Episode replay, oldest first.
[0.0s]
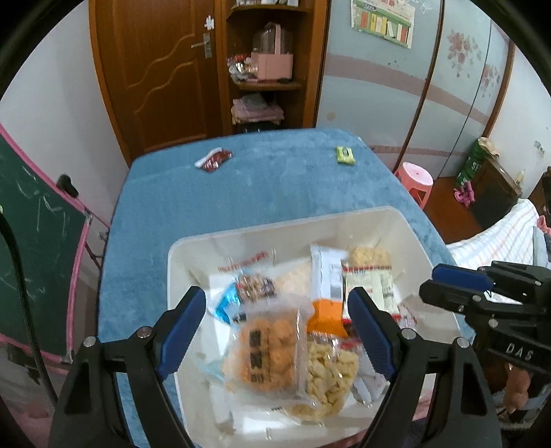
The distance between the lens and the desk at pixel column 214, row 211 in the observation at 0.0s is 37 centimetres.
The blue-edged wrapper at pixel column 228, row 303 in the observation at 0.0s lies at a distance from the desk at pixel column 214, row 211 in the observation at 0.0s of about 18 centimetres.
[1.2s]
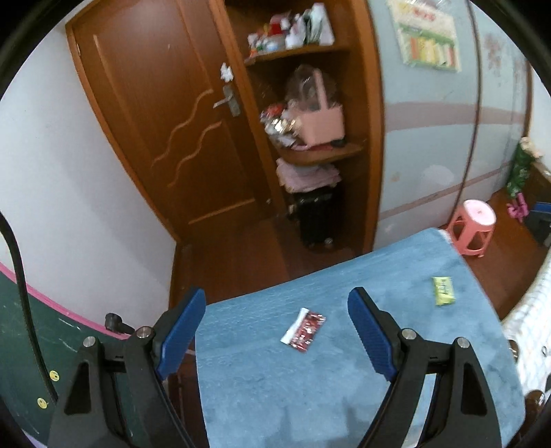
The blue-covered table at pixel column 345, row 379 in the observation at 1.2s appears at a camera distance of 30 centimetres.
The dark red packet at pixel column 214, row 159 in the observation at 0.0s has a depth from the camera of 45 centimetres.
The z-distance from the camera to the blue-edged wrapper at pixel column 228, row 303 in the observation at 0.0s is 25 centimetres.
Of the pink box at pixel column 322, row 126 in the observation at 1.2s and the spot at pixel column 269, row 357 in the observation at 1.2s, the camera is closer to the spot at pixel column 269, row 357 in the observation at 1.2s.
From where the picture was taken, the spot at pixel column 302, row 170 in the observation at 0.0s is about 44 centimetres away.
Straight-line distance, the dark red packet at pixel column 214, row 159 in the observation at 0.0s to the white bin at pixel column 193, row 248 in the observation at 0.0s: 28 centimetres.
